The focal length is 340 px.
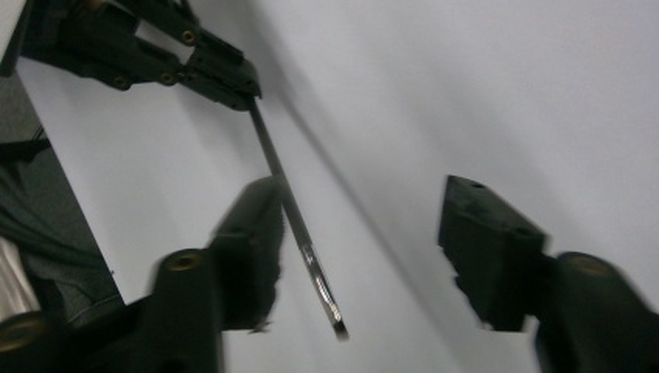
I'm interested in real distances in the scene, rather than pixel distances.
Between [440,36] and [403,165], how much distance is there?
0.297 ft

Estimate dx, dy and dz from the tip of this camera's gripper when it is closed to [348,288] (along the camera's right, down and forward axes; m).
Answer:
(0.004, 0.053, 0.093)

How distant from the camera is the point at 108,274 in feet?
0.933

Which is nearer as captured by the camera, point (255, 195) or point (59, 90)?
point (255, 195)

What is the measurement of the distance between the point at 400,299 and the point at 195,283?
0.528 ft

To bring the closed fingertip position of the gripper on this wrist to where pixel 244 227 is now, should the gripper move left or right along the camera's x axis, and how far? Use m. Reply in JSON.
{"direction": "left", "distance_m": 0.028}

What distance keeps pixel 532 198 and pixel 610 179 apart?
0.148 feet

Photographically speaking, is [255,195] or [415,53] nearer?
[255,195]

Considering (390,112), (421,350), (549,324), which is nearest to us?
(549,324)

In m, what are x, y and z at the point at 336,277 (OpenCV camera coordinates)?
(0.005, 0.055, 0.207)

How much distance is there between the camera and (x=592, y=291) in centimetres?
6.0

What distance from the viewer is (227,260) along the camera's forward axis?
7.3cm

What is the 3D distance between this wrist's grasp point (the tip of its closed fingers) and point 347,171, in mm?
105

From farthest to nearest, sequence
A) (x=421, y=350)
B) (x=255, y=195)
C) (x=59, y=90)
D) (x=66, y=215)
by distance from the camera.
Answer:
(x=66, y=215) > (x=59, y=90) > (x=421, y=350) > (x=255, y=195)

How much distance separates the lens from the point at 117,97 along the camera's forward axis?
24.5 cm

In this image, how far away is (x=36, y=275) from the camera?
279 millimetres

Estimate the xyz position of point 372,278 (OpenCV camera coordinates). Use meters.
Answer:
(0.027, 0.056, 0.204)

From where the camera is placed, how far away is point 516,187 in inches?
7.94

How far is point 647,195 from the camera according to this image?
0.631 ft

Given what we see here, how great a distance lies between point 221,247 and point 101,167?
21.8 cm

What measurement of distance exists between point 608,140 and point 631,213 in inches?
1.74

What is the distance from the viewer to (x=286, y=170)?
22.1cm

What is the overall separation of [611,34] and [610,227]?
4.72 inches

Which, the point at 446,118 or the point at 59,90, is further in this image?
the point at 59,90

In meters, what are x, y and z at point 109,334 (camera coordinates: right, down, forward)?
(-0.042, 0.028, 0.064)

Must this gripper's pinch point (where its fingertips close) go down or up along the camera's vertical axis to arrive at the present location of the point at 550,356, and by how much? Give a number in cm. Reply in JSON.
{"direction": "down", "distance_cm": 2.4}

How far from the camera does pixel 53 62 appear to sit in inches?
5.90
